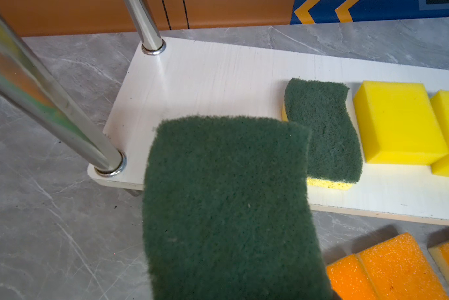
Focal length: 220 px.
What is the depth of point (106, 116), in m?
0.320
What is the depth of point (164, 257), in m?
0.079
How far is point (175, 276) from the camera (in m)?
0.077
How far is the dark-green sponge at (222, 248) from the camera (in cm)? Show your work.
Real size ~ 6.4 cm
Opposite edges: (146, 255), (317, 241)
Size in pixels = sqrt((317 - 146)**2 + (255 - 241)**2) = 172 px
Depth = focal length * real size / size in pixels = 220 * 6.4 / 172 = 8.2 cm
